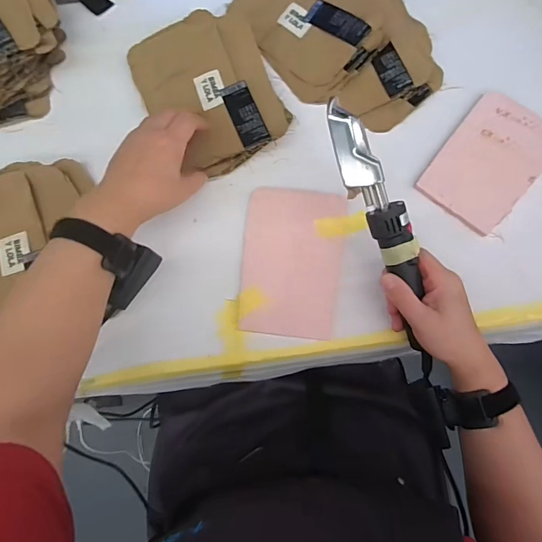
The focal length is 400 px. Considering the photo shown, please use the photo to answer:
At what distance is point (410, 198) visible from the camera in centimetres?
50.7

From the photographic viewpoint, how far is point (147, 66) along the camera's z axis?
0.53 metres

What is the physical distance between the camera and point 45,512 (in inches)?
9.82

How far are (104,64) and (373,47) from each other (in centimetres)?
36.5

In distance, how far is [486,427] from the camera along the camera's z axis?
14.86 inches

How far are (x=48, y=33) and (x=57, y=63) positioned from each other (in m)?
0.04

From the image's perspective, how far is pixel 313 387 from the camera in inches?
22.39

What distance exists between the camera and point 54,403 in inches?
12.13

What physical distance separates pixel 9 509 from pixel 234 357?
0.801 ft

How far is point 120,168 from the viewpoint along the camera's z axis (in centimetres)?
40.4

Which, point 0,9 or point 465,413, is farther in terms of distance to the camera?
point 0,9

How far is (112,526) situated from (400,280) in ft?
1.41

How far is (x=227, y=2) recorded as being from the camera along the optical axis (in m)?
0.58

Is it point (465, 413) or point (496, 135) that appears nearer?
point (465, 413)

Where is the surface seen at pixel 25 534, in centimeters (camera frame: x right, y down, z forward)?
(-14.4, 15.5, 23.5)

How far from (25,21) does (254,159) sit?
1.104ft

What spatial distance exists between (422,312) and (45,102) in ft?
1.81

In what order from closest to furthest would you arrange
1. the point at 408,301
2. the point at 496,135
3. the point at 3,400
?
the point at 3,400
the point at 408,301
the point at 496,135

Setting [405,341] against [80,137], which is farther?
[80,137]

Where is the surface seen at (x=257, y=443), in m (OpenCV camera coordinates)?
(-0.017, 0.222, 0.509)

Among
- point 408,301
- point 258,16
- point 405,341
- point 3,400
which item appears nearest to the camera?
point 3,400

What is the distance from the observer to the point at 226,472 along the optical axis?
0.49 meters

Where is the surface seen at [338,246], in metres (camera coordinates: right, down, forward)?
(0.081, -0.028, 0.476)
